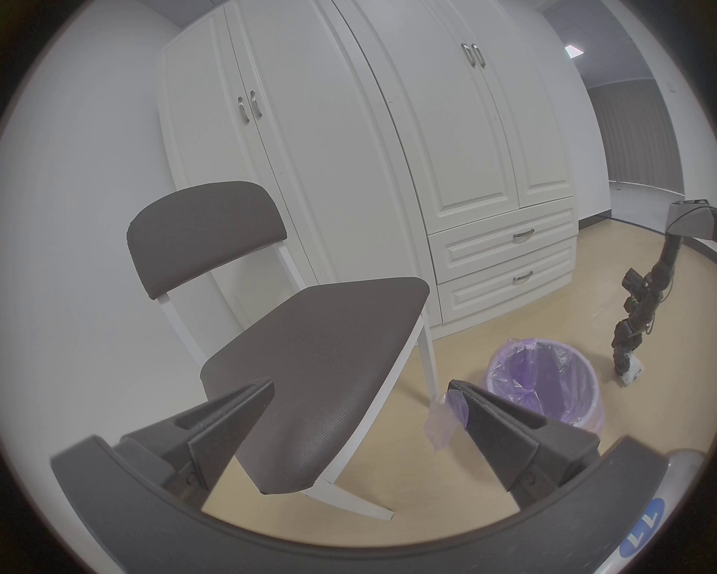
Query: For this image, determine the depth of the point at column 451, row 345.
Result: It's 726 mm away.
Query: How far do you reckon the point at column 396, row 273 is from the point at column 226, row 289?
Result: Just about 650 mm.
Query: Which is the closer of the two, the point at column 397, row 145 or the point at column 226, row 289?
Result: Should be the point at column 397, row 145.
Query: how far away is the point at column 451, row 345 from the point at column 426, row 167
Result: ~664 mm
Query: Order the point at column 426, row 167 and the point at column 343, row 431 by distance to the camera: which is closest?
Result: The point at column 343, row 431.
Query: Give the depth of the point at column 524, row 329 relative to the camera.
Result: The depth is 625 mm.
Query: How long would a straight line from the point at column 343, row 431 to the point at column 397, row 145 be?
Result: Around 672 mm, point to point.
Query: Work out how far the point at column 396, row 273 is from the camera's viewpoint.
Result: About 659 mm.
